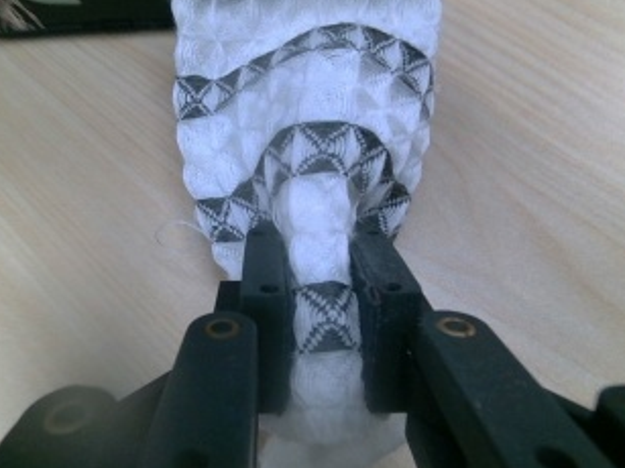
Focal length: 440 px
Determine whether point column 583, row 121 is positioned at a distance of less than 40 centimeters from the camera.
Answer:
yes
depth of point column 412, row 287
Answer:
8 centimeters
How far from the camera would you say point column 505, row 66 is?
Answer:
16 centimeters
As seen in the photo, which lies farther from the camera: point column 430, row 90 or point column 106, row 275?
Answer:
point column 106, row 275
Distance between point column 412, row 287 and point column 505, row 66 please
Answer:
12 centimeters
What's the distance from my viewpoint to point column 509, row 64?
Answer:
16 centimeters
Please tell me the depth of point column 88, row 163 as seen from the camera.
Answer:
14 centimeters
